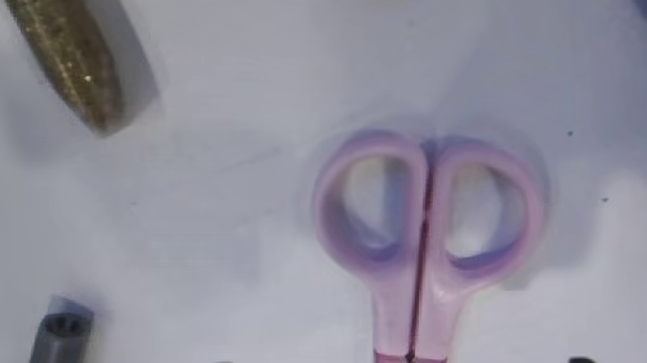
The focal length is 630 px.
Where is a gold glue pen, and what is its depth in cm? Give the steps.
Position in the image: (63, 39)
Edge pixels: (33, 53), (96, 22)
Size in pixels = √((96 - 33)² + (53 - 22)²) = 70 px
Actual size ≈ 1.4 cm
Depth = focal length × actual size / size in pixels = 630 × 1.4 / 70 = 12.6 cm
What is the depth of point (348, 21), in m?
0.133
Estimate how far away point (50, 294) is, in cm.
16.7
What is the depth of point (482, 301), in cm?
15.7
